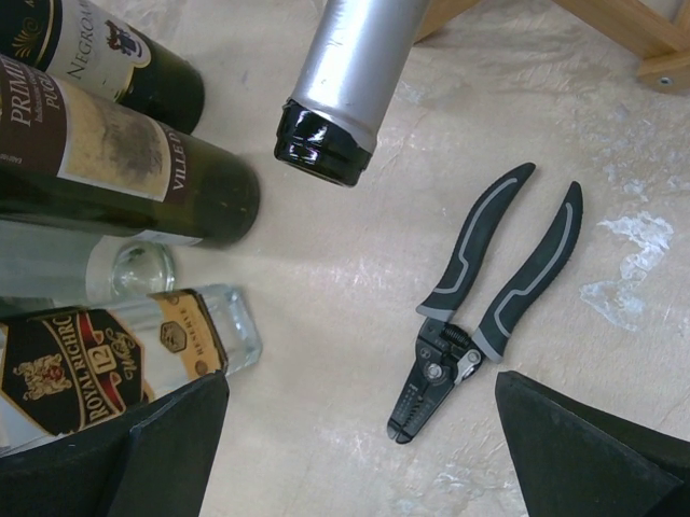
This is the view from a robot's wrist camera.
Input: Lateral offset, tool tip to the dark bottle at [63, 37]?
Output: left: 6.9 in
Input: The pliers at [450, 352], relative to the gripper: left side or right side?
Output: right
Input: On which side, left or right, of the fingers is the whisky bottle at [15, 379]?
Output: left
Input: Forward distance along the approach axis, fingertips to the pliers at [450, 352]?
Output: 3.2 in
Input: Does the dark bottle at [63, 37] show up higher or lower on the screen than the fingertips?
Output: higher
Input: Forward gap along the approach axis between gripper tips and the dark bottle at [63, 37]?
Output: 8.2 in
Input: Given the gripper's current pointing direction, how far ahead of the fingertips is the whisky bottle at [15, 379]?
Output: 1.4 in
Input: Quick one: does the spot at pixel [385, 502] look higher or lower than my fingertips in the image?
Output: lower
